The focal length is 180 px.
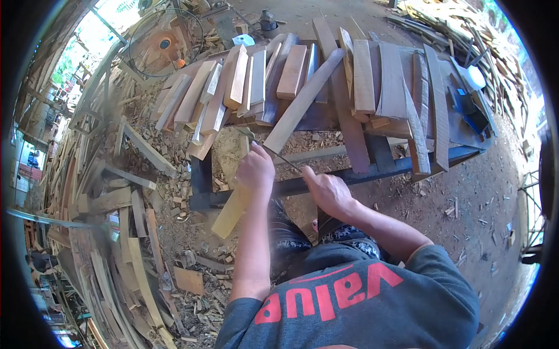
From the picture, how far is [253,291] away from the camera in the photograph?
0.275 metres

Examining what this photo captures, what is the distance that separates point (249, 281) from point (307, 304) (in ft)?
0.437

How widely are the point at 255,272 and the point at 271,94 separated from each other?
17.62 inches

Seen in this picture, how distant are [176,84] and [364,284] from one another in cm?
81.9

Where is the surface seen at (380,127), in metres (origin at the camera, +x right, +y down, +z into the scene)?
(0.239, -0.114, 0.368)

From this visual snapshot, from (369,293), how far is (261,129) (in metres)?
0.460

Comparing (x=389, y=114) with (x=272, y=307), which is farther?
(x=389, y=114)

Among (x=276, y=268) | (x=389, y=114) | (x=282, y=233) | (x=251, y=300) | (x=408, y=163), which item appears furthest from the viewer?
(x=282, y=233)

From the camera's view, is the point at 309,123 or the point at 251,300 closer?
the point at 251,300

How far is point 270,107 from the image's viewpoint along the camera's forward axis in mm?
459

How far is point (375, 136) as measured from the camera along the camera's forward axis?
16.93 inches

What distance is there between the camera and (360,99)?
35.3cm

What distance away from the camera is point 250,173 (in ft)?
1.319

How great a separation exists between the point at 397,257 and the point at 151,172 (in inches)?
71.89

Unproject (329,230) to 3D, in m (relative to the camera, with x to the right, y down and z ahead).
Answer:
(0.163, 0.182, 0.557)

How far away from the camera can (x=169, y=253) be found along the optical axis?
1.186 meters

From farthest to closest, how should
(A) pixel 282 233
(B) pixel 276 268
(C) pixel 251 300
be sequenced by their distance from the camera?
(A) pixel 282 233, (B) pixel 276 268, (C) pixel 251 300

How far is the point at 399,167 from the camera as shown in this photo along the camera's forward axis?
0.408 m

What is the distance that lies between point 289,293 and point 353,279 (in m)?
0.103

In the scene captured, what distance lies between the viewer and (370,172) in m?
0.423

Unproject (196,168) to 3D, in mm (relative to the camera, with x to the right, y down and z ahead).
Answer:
(-253, -20, 508)

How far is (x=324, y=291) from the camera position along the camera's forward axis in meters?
0.233

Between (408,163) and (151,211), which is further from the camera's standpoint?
(151,211)
